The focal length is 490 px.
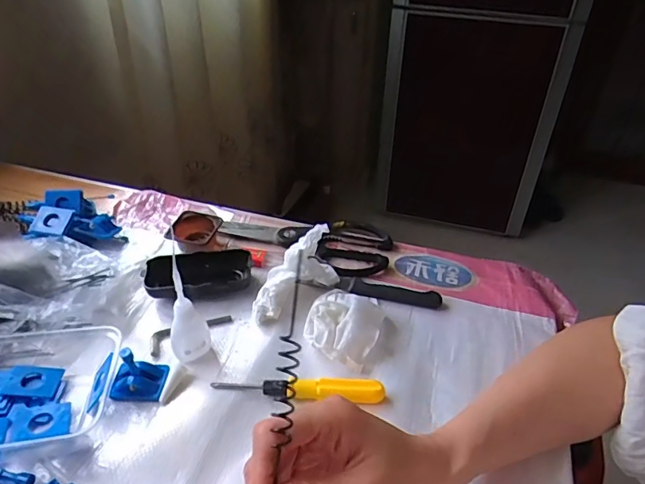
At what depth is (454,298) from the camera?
523 millimetres

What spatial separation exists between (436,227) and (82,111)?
4.520 feet

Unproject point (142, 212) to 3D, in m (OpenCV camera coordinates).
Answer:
(-0.234, -0.039, 0.633)

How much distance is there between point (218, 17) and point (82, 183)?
841 mm

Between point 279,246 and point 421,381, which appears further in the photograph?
point 279,246

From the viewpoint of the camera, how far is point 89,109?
43.53 inches

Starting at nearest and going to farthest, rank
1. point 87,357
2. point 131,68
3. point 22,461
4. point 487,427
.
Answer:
1. point 487,427
2. point 22,461
3. point 87,357
4. point 131,68

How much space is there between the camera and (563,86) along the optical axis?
7.699 ft

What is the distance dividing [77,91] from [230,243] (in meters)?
0.74

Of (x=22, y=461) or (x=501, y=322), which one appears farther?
(x=501, y=322)

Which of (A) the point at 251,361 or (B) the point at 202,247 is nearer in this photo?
(A) the point at 251,361

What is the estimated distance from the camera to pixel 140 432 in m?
0.39

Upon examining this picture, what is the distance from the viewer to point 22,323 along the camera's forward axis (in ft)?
1.42

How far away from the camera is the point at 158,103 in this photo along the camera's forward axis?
1122mm

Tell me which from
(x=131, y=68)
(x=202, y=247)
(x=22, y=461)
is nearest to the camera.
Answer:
(x=22, y=461)

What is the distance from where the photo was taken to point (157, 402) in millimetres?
412

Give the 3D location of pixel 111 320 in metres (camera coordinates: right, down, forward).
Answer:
(-0.207, 0.077, 0.477)

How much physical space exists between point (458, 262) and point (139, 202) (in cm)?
41.3

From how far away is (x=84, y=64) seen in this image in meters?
1.03

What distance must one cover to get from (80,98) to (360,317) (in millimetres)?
937

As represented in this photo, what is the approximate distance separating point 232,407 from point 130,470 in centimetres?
8.7

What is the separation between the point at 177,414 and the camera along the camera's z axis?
15.80 inches

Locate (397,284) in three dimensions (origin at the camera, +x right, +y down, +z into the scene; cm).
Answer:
(8.3, 4.7, 53.6)
